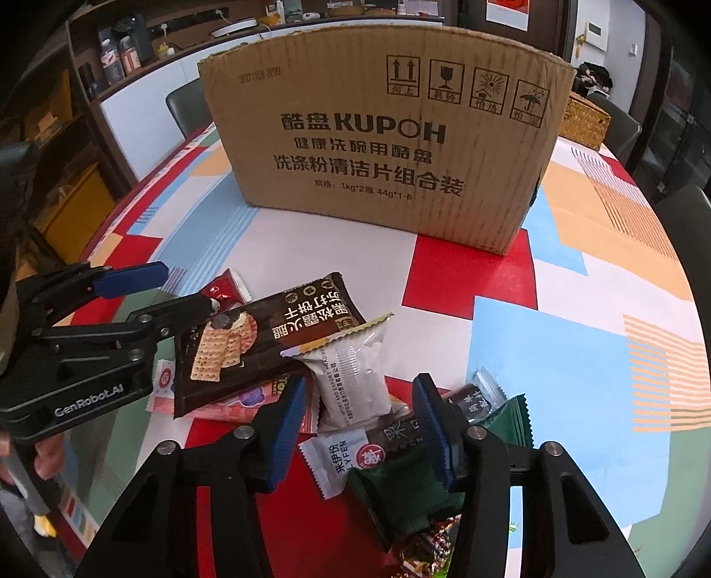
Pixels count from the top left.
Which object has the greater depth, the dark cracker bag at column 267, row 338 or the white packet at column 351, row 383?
The farther one is the dark cracker bag.
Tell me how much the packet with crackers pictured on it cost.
Can't tell from the photo.
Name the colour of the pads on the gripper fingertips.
Dark blue.
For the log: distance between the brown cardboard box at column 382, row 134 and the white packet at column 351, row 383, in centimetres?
Estimated: 13.5 cm.
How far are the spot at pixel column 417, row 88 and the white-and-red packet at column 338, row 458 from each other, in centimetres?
Approximately 18.5 cm.
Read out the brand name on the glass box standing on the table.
The box is cardboard, not glass; it says KUPOH.
